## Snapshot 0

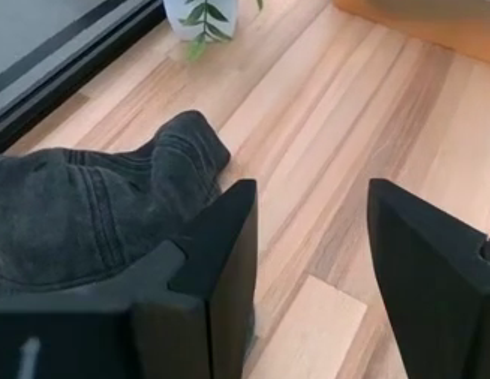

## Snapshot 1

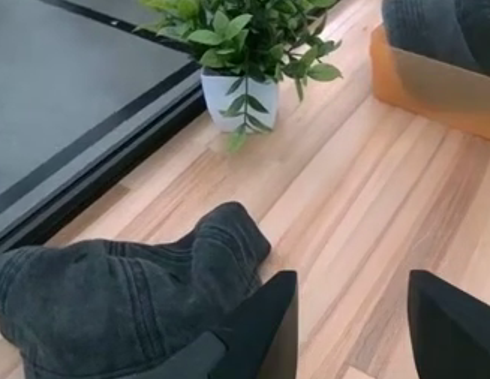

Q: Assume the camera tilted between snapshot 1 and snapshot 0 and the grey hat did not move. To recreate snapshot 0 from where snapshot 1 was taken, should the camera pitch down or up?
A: down
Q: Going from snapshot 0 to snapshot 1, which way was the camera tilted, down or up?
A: up
